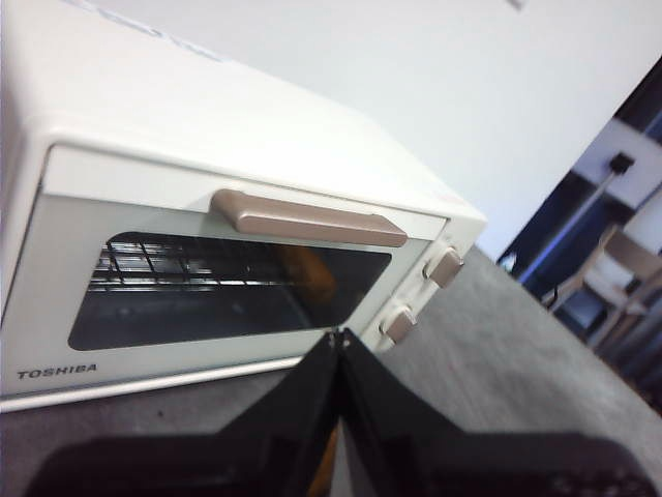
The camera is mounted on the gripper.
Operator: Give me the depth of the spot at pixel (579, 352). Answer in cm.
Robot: About 87.7cm.
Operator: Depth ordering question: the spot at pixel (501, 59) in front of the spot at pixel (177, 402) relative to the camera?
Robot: No.
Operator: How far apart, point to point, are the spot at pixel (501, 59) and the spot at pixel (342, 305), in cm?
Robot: About 82.6cm.
